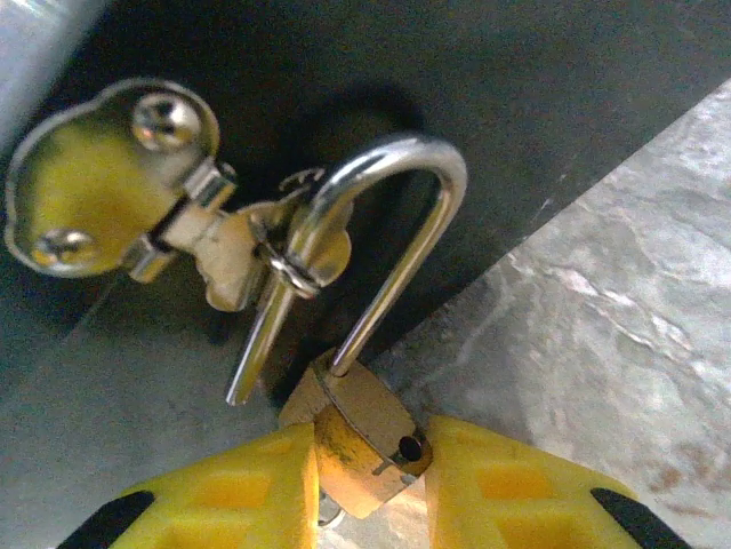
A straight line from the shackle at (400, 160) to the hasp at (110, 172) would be 0.029 metres long.
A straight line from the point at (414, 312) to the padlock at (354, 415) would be 0.028 metres long.
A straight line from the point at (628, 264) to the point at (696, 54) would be 0.037 metres long.
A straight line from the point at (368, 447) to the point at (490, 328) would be 0.037 metres long.
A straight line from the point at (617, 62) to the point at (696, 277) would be 0.040 metres long.
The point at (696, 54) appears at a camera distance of 0.074 metres.
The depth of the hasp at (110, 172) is 0.038 metres.
